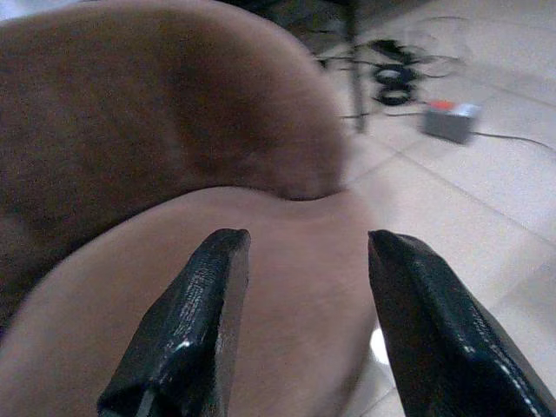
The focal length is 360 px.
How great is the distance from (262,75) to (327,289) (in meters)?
0.351

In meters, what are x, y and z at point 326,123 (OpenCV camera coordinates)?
(0.069, -0.137, 0.560)

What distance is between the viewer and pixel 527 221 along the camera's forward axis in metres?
0.943

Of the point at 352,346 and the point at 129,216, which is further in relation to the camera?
the point at 129,216

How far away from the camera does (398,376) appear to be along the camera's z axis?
8.0cm

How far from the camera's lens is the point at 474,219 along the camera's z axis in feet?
3.223

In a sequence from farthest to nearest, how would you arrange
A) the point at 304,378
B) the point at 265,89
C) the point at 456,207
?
the point at 456,207 → the point at 265,89 → the point at 304,378

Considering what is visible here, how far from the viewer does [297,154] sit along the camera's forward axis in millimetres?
595

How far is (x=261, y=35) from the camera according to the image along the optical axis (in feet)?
1.778

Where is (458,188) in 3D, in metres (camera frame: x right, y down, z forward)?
(0.532, -0.064, 1.066)

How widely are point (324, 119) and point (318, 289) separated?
0.877 ft

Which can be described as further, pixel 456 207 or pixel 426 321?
pixel 456 207

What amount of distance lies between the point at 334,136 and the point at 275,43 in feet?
0.560

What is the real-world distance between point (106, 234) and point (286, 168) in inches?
15.92

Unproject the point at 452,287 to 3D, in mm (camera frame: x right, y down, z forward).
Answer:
(33, 15, 69)

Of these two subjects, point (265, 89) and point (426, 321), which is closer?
point (426, 321)

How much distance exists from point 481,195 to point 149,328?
1141 mm

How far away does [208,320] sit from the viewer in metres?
0.063

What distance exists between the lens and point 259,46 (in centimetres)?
54.6

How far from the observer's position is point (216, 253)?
0.258 ft

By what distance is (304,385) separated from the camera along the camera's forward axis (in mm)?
465

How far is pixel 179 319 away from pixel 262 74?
21.44 inches

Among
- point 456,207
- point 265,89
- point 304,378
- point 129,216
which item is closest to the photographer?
point 304,378
